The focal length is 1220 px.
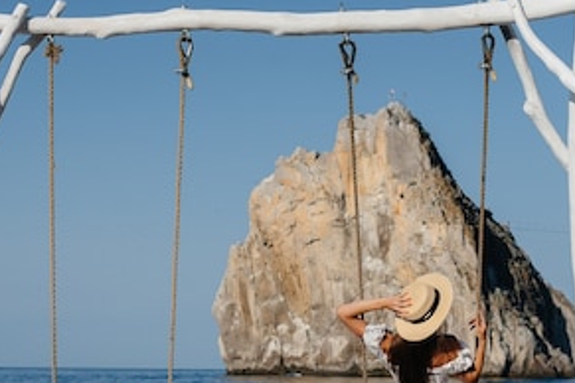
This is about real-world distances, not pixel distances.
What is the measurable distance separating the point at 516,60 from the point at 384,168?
68.8m

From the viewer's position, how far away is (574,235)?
7.45 metres

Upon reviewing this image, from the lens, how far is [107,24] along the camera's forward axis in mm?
8155

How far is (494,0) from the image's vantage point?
25.4ft

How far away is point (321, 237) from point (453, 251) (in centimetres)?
920

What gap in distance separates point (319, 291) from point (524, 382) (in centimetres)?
1450

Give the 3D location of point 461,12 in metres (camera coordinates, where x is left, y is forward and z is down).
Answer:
(-1.11, 7.78, -1.14)

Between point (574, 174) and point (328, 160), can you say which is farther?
point (328, 160)

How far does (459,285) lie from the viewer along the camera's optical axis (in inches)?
2778

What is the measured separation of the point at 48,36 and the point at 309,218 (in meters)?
71.2

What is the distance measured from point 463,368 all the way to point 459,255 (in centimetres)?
6535

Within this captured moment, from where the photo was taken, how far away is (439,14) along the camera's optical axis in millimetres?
7801

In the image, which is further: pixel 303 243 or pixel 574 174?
pixel 303 243

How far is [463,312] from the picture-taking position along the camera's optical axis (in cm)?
6799

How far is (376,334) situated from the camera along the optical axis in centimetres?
912

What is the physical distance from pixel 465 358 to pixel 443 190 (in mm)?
67553

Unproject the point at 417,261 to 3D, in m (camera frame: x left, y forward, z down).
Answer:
(-7.98, 74.24, 4.29)

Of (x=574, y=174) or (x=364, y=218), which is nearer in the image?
(x=574, y=174)

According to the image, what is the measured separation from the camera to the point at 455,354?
9.04m

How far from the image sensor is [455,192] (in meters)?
77.5

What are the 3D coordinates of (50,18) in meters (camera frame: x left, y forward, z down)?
(1.54, 8.09, -1.12)
